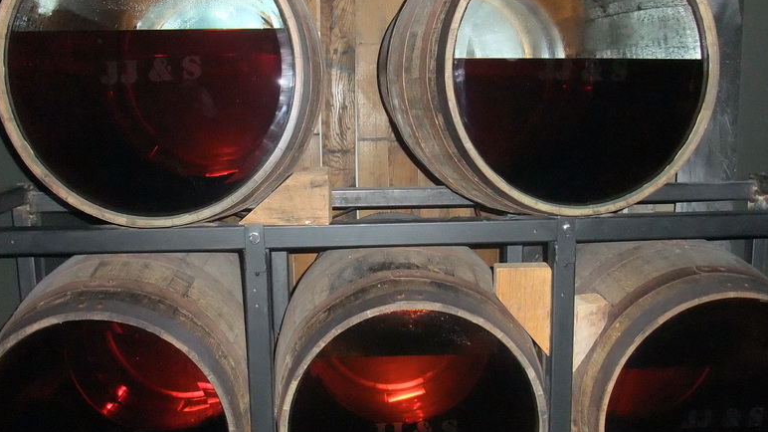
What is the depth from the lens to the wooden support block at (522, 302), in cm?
164.4
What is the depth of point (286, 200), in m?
1.575
